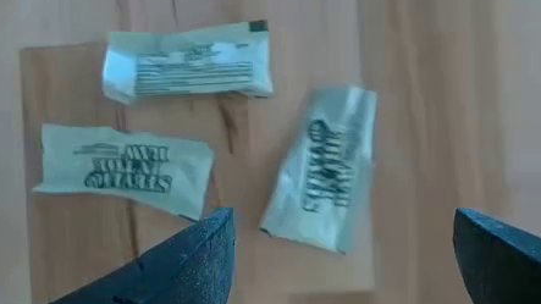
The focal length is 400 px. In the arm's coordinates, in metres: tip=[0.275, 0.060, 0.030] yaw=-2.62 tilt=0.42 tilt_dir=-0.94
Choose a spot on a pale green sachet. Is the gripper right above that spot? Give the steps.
Pale green sachet: pixel (210, 60)
Going straight down, the gripper lands at: (345, 210)
Offset right in the image ~ -0.049 m
Offset up in the image ~ 0.056 m
Image right, in the arm's axes = (cos(yaw), sin(yaw)) = (cos(-2.62), sin(-2.62)) = (-0.867, -0.498)
Image up, in the arm's axes = (-sin(yaw), cos(yaw)) = (0.498, -0.867)
Move = offset right * image right + offset up * image up = -0.049 * (-0.867, -0.498) + 0.056 * (0.498, -0.867) = (0.070, -0.024) m
Goal = tip + move = (0.275, 0.060) + (0.070, -0.024) = (0.345, 0.036) m
Distance to move = sqrt(0.070**2 + (-0.024)**2) = 0.074 m
Lined up (within 0.02 m)? 0.074 >= 0.02, so no
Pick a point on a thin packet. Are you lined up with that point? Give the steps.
Thin packet: pixel (319, 204)
Going straight down, the gripper lands at: (345, 210)
Offset right in the image ~ -0.009 m
Offset up in the image ~ 0.002 m
Image right, in the arm's axes = (cos(yaw), sin(yaw)) = (cos(-2.62), sin(-2.62)) = (-0.867, -0.498)
Image up, in the arm's axes = (-sin(yaw), cos(yaw)) = (0.498, -0.867)
Move = offset right * image right + offset up * image up = -0.009 * (-0.867, -0.498) + 0.002 * (0.498, -0.867) = (0.009, 0.003) m
Goal = tip + move = (0.275, 0.060) + (0.009, 0.003) = (0.284, 0.063) m
Distance to move = sqrt(0.009**2 + 0.003**2) = 0.009 m
Lined up (within 0.02 m)? 0.009 < 0.02, so yes
